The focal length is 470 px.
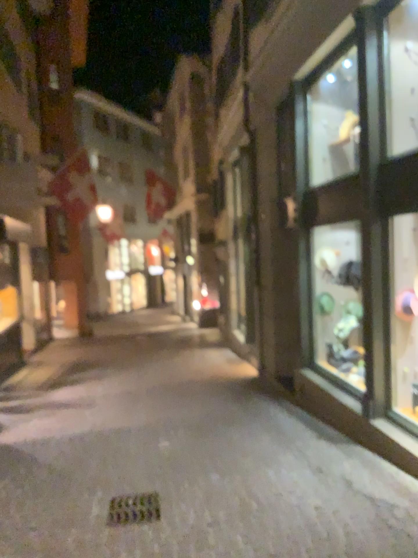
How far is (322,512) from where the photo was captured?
3.24m

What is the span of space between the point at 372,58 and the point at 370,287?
2.13 meters

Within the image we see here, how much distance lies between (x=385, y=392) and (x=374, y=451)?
0.55 meters

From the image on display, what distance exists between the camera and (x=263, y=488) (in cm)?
368

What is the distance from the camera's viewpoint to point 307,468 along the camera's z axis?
4008mm

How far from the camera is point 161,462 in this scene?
14.3 feet

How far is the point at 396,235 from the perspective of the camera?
4328mm

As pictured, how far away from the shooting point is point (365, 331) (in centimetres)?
459

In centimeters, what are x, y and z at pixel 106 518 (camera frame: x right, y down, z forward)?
(-72, 174, 336)

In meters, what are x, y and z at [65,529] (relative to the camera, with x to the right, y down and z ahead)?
(-0.98, 1.76, 3.24)

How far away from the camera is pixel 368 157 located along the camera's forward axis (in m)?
4.39

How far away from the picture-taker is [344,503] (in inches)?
132

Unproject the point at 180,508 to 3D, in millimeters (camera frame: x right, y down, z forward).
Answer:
(-200, 1712, 3453)

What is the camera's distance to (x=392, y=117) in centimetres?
441
